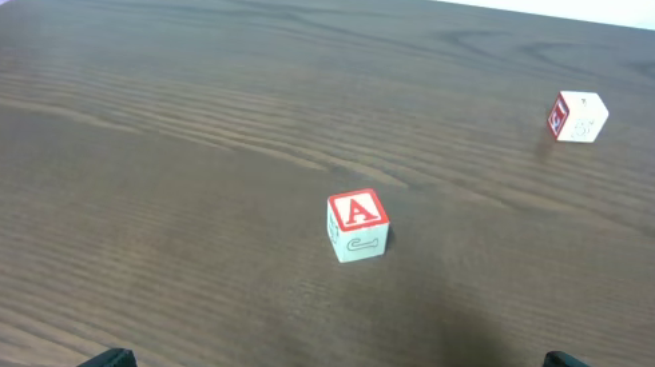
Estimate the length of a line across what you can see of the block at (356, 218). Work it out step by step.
Real size ≈ 4.1 cm
Opposite edges: (351, 192), (364, 258)
Size in the image = √((364 - 351)² + (258 - 192)²) = 67 px
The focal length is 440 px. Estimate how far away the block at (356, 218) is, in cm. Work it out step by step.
Distance = focal length × real size / size in the image = 440 × 4.1 / 67 = 26.9 cm
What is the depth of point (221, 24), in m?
0.48
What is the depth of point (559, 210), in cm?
30.2
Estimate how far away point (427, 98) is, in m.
0.39
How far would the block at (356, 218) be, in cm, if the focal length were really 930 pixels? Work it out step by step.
Distance = focal length × real size / size in the image = 930 × 4.1 / 67 = 56.9 cm
